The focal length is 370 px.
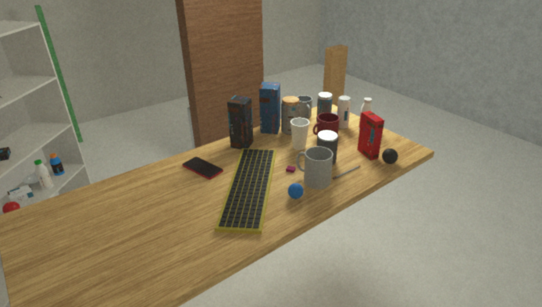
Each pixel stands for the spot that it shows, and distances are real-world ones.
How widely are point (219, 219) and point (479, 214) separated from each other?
6.863ft

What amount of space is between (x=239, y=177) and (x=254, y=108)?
68.00 inches

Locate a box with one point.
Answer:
(269,108)

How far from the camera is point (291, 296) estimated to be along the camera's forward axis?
192.6 centimetres

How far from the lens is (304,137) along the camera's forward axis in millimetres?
1370

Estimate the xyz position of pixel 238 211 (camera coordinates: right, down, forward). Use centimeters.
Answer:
(-9.3, 16.8, 107.8)

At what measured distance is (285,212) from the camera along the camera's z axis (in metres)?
1.096

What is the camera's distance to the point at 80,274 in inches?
36.17

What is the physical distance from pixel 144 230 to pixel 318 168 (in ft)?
1.754

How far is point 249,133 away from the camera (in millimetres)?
1396

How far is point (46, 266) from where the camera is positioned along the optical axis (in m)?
0.942

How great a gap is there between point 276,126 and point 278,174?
11.39 inches

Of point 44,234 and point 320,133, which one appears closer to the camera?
point 44,234

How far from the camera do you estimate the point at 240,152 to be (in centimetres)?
136.2

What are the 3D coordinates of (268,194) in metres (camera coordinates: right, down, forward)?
(-0.008, 0.127, 1.151)

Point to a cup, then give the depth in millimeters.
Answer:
(299, 132), 1351 millimeters

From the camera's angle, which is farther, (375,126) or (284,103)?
(284,103)

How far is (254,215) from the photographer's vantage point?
41.99 inches

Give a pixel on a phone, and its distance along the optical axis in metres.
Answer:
(202,168), 1.287 metres

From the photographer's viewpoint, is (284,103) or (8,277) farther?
(284,103)

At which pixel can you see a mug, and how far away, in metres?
[305,106], 1.592 metres
